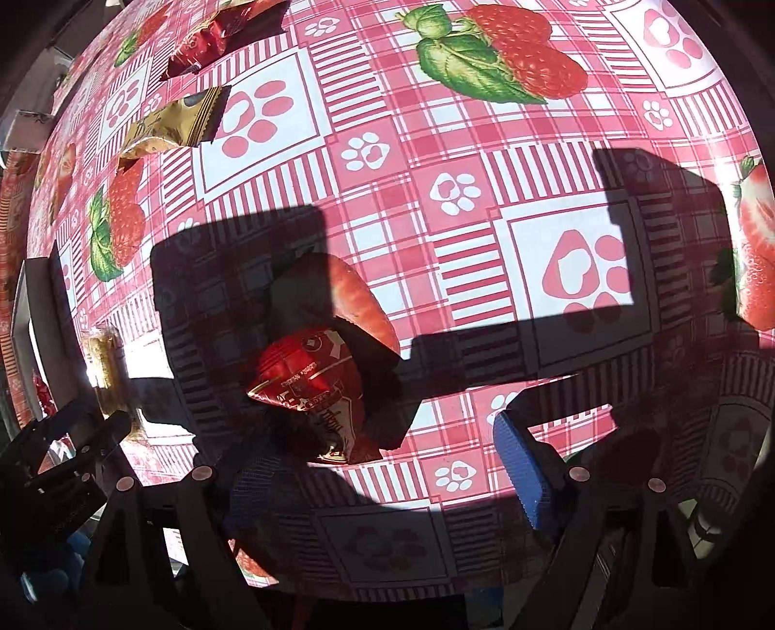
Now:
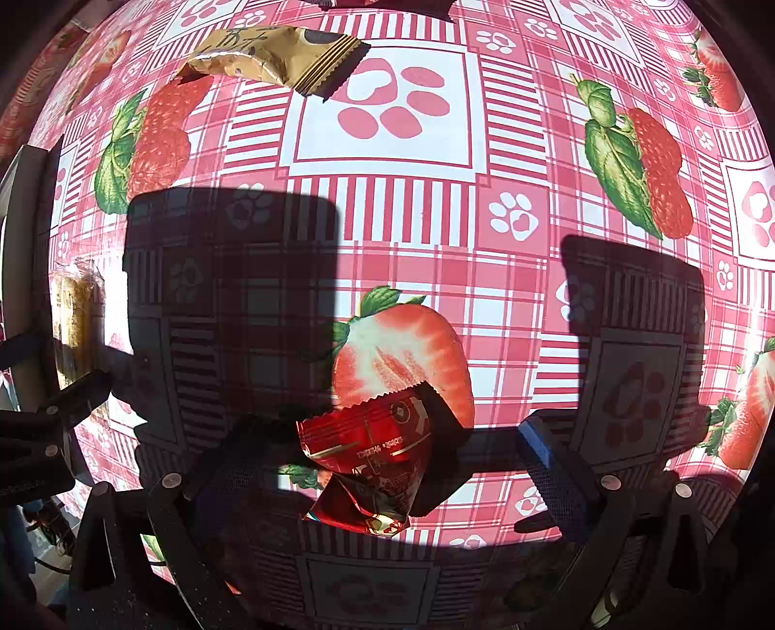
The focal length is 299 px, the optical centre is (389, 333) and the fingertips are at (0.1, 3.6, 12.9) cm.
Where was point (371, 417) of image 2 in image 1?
[286, 352]
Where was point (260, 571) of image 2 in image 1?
[288, 540]
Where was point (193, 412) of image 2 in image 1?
[195, 402]
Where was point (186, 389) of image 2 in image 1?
[186, 384]
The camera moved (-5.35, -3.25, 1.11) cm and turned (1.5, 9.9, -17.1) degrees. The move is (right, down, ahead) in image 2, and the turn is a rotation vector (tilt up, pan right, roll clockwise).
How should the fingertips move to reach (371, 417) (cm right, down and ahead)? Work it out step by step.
Same point in image 1: (286, 352)
Lens distortion: small
With the camera's turn undone = (286, 352) rotated by (-1.5, -9.9, 17.1) degrees = (222, 320)
Shift in x = 222 - 371 = -149 px
Pixels from centre = 222 - 389 = -167 px
Depth = (focal length * move right - pixels from centre * move ahead) / shift = (299 * (-5.35) - (-167) * 1.11) / (-149) = (-1599.65 - (-185.37)) / (-149) = -1414.28 / (-149) = 9.5 cm
Right of the camera = (x - centre x) * depth / focal length = (371 - 389) * 9.5 / 299 = -0.6 cm
Down from the camera = (y - centre y) * depth / focal length = (417 - 333) * 9.5 / 299 = 2.7 cm
From the fingertips = (right, down, depth) - fingertips = (-0.6, 2.7, 9.5) - (0.1, 3.6, 12.9) = (-0.7, -0.9, -3.4) cm
Between the fingers? maybe
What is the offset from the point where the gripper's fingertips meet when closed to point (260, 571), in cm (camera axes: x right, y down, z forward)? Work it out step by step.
Same point in image 1: (288, 540)
Lens distortion: significant, but it mostly cancels in the depth
With the camera's turn undone = (288, 540) rotated by (-1.5, -9.9, 17.1) degrees = (157, 521)
Shift in x = 157 - 260 = -103 px
Pixels from centre = 157 - 389 = -232 px
Depth = (focal length * move right - pixels from centre * move ahead) / shift = (299 * (-5.35) - (-232) * 1.11) / (-103) = (-1599.65 - (-257.52)) / (-103) = -1342.13 / (-103) = 13.0 cm
Right of the camera: about -8.2 cm
Down from the camera: about 15.1 cm
From the fingertips = (right, down, depth) - fingertips = (-8.2, 15.1, 13.0) - (0.1, 3.6, 12.9) = (-8.3, 11.5, 0.1) cm
Between the fingers? no
